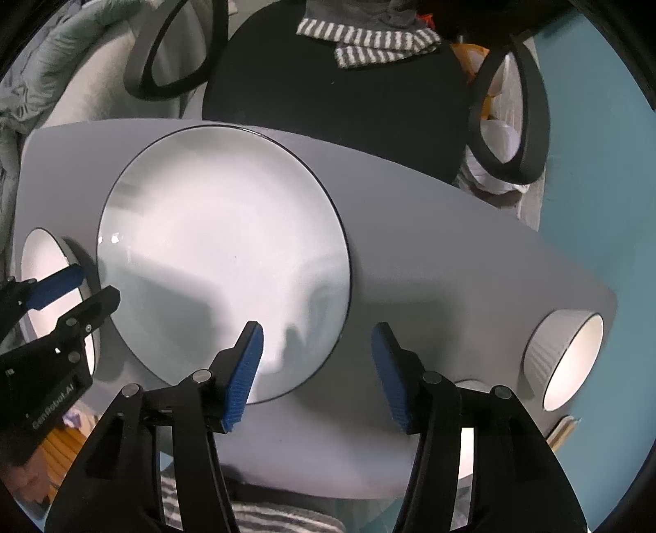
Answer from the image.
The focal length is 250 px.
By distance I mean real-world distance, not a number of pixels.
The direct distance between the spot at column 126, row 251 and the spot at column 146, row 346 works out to 6.8 centimeters.
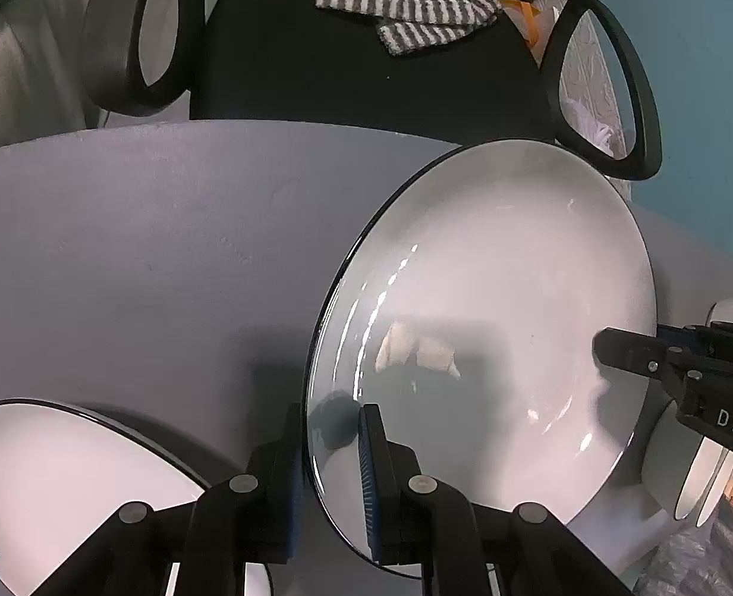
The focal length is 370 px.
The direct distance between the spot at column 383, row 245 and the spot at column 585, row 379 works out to 12.4 centimeters.
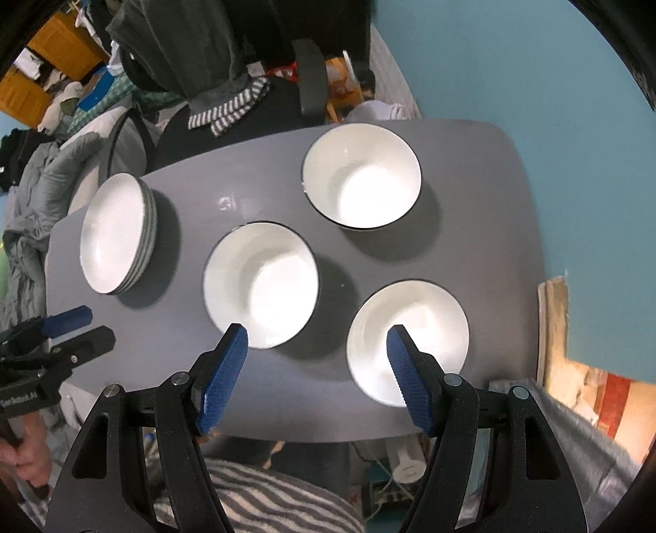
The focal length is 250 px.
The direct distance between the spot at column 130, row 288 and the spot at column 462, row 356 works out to 42.0 centimeters.
